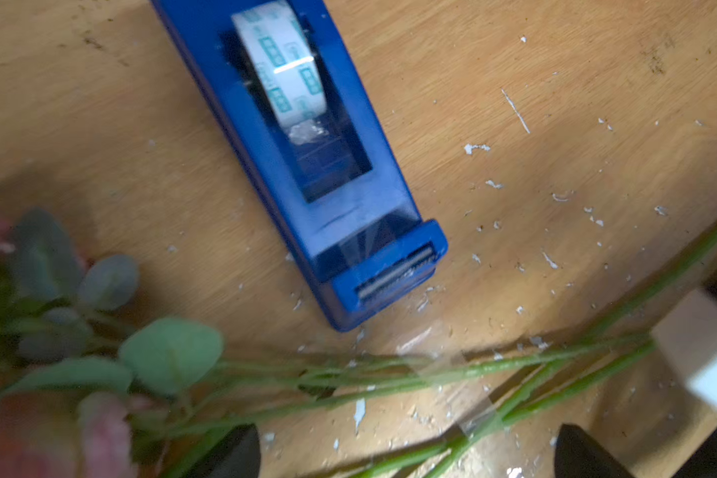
Q: Tell me whether the whitish tape roll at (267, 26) is left or right of the end effector.
A: left
Q: wrist view, how much up or down to line the jaws with the whitish tape roll? Give it in centimeters. Count down as positive.
A: -10.1
Q: how much further does the gripper need to advance to be level with the whitish tape roll
Give it in centimeters.
A: 6.9
